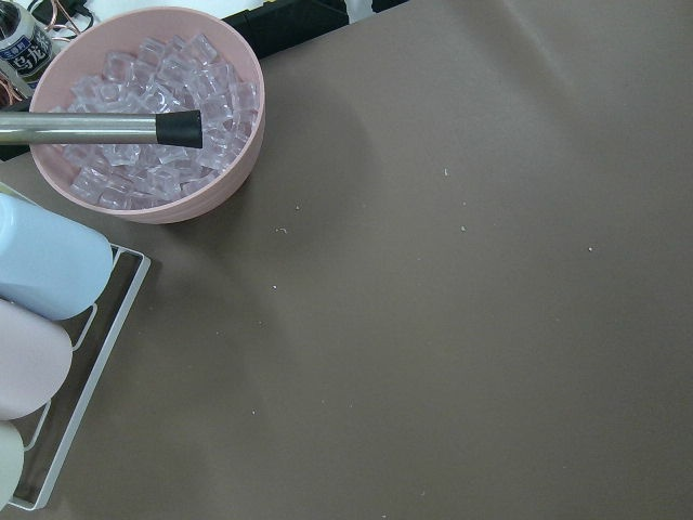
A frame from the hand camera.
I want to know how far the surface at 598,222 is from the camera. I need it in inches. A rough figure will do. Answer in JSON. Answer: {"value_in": 18}
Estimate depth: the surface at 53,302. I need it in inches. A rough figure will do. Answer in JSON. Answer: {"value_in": 14}
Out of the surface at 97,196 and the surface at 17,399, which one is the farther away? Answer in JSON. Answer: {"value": "surface at 97,196"}
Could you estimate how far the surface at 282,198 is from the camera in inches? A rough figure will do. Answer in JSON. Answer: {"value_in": 19}
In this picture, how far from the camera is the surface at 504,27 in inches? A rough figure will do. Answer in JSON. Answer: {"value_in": 21}
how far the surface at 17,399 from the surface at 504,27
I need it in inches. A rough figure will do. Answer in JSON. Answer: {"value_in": 21}
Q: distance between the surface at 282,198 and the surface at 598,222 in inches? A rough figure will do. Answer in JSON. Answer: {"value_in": 11}
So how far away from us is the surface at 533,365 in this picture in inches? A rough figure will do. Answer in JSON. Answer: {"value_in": 17}
